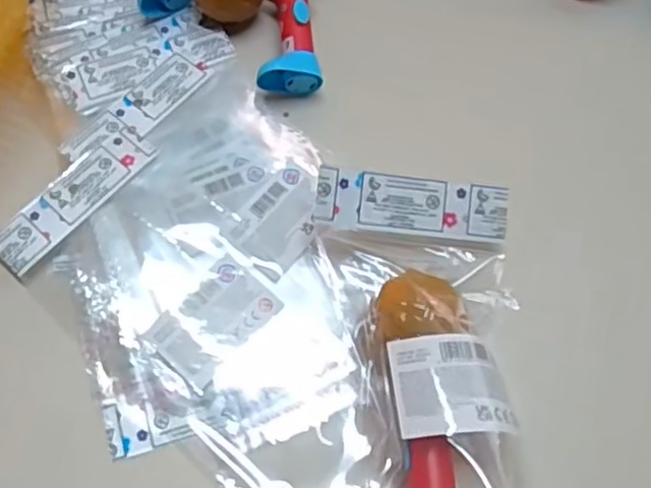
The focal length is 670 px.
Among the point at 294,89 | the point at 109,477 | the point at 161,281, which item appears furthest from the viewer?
the point at 294,89

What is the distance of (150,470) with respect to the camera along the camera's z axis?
1.002 feet

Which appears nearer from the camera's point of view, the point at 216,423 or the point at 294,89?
the point at 216,423

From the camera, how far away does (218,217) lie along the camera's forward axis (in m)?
0.352

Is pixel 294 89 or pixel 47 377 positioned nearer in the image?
pixel 47 377

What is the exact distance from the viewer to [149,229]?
13.52 inches

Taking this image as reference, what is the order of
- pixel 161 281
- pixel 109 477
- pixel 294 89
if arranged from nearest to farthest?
1. pixel 109 477
2. pixel 161 281
3. pixel 294 89

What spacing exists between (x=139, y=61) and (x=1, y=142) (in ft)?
0.311

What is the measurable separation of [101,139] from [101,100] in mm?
28

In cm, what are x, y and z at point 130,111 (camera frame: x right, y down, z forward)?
(-11.2, -7.6, 37.4)

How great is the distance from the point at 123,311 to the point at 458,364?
0.160 m

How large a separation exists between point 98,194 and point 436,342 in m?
0.190

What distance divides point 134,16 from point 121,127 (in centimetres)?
8.6

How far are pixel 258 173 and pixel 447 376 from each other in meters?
0.149

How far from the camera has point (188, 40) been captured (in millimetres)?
402

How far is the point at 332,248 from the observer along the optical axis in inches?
14.02

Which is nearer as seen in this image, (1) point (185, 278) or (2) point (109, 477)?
(2) point (109, 477)

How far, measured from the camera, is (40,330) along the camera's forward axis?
0.327m

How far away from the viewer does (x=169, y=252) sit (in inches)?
13.35

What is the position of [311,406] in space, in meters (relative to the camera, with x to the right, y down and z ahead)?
(-0.007, 0.077, 0.325)

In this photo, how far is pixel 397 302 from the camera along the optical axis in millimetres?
310

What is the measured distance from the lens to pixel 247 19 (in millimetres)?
409

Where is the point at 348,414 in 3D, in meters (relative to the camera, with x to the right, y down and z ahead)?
(0.010, 0.080, 0.325)
